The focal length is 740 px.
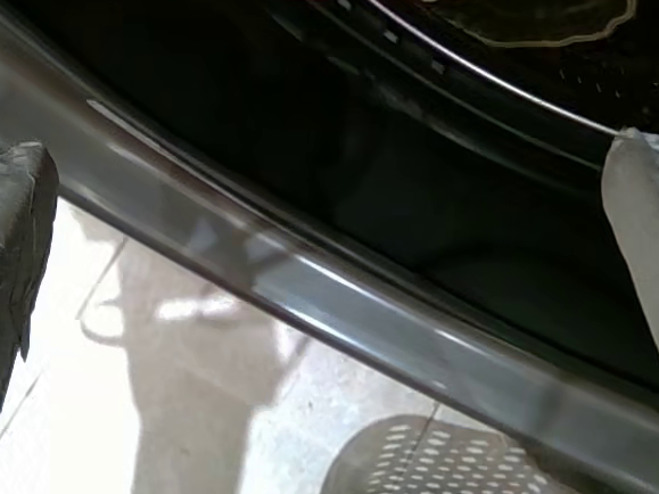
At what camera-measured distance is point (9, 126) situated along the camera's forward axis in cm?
28.8

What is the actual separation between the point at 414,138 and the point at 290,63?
0.06 metres

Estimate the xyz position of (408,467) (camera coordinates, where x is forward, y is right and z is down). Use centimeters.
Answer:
(70.9, 7.1, 20.3)

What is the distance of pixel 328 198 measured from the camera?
0.959 feet

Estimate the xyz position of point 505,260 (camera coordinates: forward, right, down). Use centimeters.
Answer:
(31.2, 7.2, 0.5)

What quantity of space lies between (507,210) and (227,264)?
131 millimetres

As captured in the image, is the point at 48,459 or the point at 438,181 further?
the point at 48,459

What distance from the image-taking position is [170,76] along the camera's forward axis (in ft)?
0.83

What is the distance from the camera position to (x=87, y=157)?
308 millimetres

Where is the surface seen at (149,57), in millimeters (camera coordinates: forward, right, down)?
(244, -62, -65)

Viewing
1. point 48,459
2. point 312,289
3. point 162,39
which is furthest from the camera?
point 48,459

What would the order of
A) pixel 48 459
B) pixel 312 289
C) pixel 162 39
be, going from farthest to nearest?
pixel 48 459
pixel 312 289
pixel 162 39

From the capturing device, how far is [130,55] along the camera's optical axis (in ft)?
0.78

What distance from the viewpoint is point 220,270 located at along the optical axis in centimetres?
35.1

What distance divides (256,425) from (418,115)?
0.42 m

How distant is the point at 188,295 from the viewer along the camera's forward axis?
24.92 inches

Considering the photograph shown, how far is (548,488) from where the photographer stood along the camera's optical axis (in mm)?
743

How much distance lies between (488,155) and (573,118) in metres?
0.04

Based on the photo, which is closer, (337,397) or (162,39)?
(162,39)

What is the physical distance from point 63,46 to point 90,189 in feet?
0.34

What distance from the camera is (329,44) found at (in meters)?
0.28

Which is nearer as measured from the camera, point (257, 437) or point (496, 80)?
point (496, 80)

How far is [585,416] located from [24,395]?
44.9 centimetres
